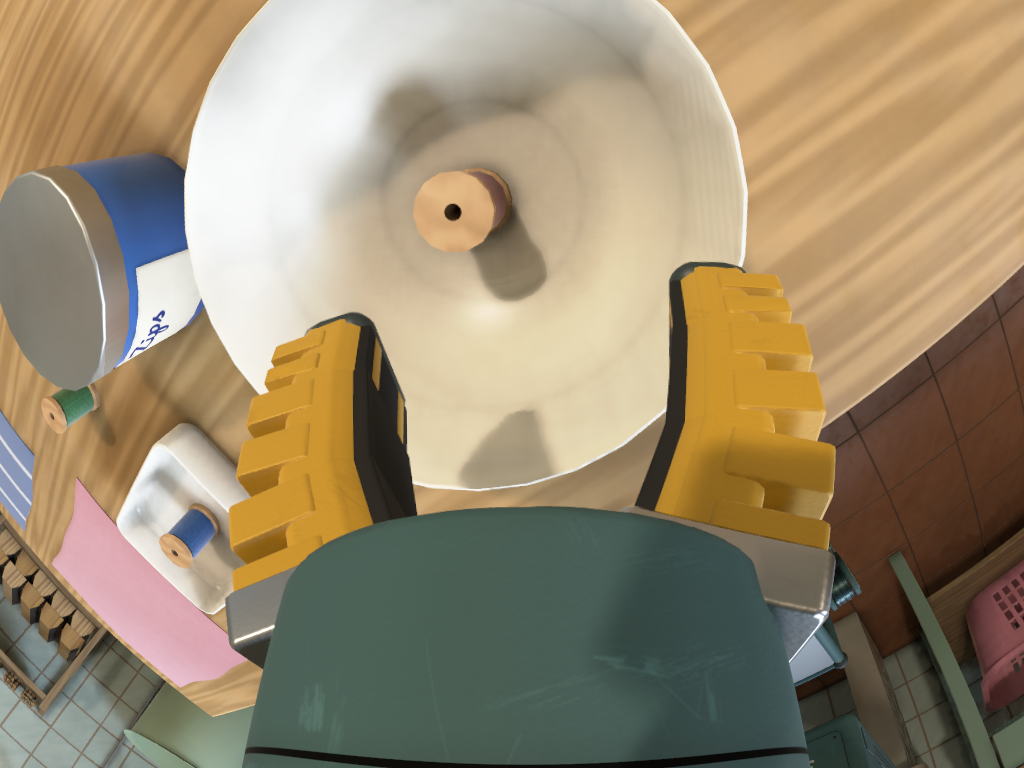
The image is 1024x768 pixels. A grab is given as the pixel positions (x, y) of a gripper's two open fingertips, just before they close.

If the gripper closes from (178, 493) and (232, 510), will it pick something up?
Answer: No

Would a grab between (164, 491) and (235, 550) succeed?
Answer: Yes

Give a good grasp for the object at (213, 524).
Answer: [[173, 505], [220, 551]]

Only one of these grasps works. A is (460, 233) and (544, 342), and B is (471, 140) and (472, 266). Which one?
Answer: B

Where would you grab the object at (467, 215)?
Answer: [[447, 149], [495, 260]]

